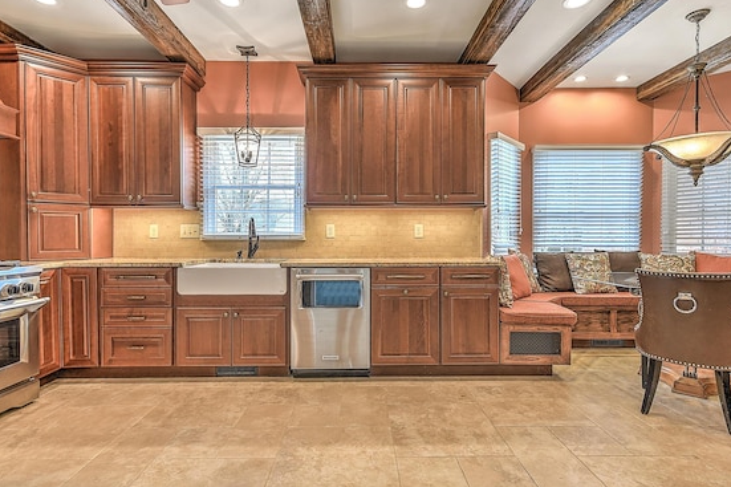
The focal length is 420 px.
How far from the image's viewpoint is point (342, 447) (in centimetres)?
217

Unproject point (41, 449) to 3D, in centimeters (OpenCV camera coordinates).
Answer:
(-166, 105, 217)

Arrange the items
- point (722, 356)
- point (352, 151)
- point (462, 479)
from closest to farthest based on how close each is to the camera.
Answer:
point (462, 479)
point (722, 356)
point (352, 151)

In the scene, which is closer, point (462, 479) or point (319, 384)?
point (462, 479)

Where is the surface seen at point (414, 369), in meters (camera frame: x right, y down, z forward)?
(0.38, 0.98, 3.29)

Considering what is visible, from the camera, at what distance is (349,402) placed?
277 centimetres

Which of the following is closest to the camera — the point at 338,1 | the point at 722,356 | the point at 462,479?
the point at 462,479

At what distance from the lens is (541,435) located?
231cm

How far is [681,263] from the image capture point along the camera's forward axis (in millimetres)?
4249

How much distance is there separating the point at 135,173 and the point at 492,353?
10.4ft

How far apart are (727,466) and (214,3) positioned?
12.9ft

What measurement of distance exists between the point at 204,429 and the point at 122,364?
1.23m

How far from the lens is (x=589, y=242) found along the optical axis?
15.3 ft

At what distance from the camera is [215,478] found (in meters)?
1.90

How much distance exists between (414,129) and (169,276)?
225cm

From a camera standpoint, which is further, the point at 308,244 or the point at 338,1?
the point at 308,244

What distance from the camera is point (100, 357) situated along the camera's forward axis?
3183 millimetres

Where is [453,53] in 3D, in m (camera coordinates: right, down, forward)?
(0.76, -1.64, 3.64)

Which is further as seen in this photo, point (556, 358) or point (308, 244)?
point (308, 244)

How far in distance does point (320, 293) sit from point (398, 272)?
0.62 meters

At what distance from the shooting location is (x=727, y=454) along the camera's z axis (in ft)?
6.89

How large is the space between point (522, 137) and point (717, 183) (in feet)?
6.51

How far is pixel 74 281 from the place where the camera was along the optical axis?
3137 mm
